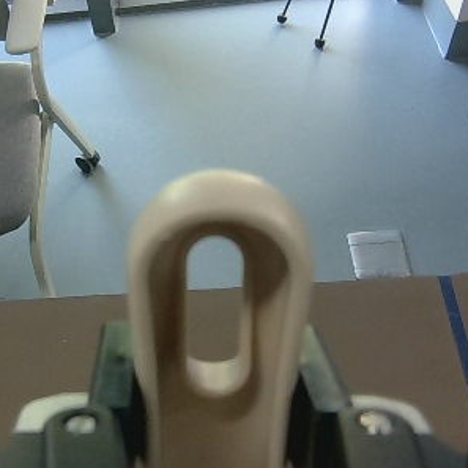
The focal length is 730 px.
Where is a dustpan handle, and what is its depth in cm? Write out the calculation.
Position in the image: (215, 413)
Edge pixels: (137, 376), (295, 376)
Apparent size = 295 - 137 = 158 px
Actual size ≈ 2.8 cm
Distance from the camera = focal length * actual size / apparent size = 730 * 2.8 / 158 = 12.9 cm
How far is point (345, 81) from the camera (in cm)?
186.8
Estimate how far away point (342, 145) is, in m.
1.724
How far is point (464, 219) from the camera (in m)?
1.547
